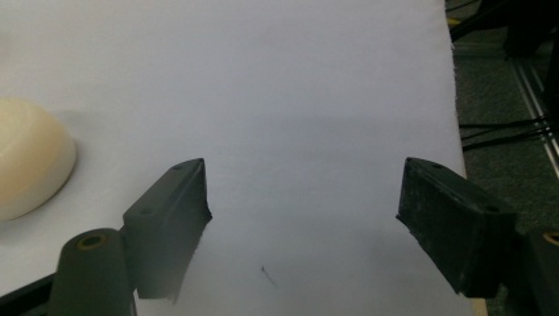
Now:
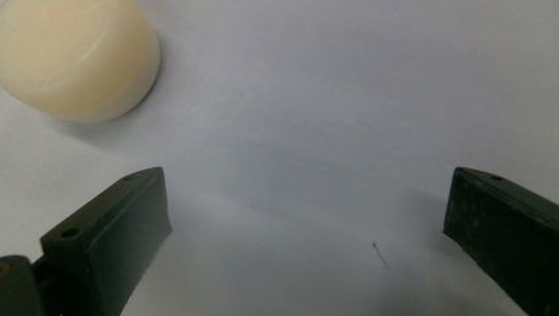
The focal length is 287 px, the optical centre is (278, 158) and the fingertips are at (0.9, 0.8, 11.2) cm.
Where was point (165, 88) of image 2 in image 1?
[78, 181]
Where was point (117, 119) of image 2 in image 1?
[25, 215]
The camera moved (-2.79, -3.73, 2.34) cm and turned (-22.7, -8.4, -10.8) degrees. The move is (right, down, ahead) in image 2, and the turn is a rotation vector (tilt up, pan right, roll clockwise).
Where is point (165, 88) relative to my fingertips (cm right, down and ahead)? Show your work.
Match in image 1: (78, 181)
Lens distortion: small
Corrected for the turn = (78, 181) rotated by (22.7, 8.4, 10.8) degrees = (134, 33)
Parallax in y = 33 - 88 = -55 px
Pixels from centre = 33 - 158 = -125 px
Depth = (focal length * move down - pixels from centre * move ahead) / parallax = (287 * (-3.73) - (-125) * 2.34) / (-55) = (-1070.51 - (-292.5)) / (-55) = -778.01 / (-55) = 14.1 cm
Right of the camera = (x - centre x) * depth / focal length = (165 - 278) * 14.1 / 287 = -5.6 cm
Down from the camera = (y - centre y) * depth / focal length = (88 - 158) * 14.1 / 287 = -3.4 cm
From the fingertips = (right, down, depth) - fingertips = (-5.6, -3.4, 14.1) - (0.9, 0.8, 11.2) = (-6.5, -4.2, 2.9) cm
Between the fingers? no
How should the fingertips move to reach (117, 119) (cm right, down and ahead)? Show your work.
Match in image 1: (25, 215)
Lens distortion: small
Corrected for the turn = (25, 215) rotated by (22.7, 8.4, 10.8) degrees = (90, 59)
Parallax in y = 59 - 119 = -60 px
Pixels from centre = 59 - 158 = -99 px
Depth = (focal length * move down - pixels from centre * move ahead) / parallax = (287 * (-3.73) - (-99) * 2.34) / (-60) = (-1070.51 - (-231.66)) / (-60) = -838.85 / (-60) = 14.0 cm
Right of the camera = (x - centre x) * depth / focal length = (117 - 278) * 14.0 / 287 = -7.9 cm
Down from the camera = (y - centre y) * depth / focal length = (119 - 158) * 14.0 / 287 = -1.9 cm
From the fingertips = (right, down, depth) - fingertips = (-7.9, -1.9, 14.0) - (0.9, 0.8, 11.2) = (-8.8, -2.7, 2.8) cm
Between the fingers? no
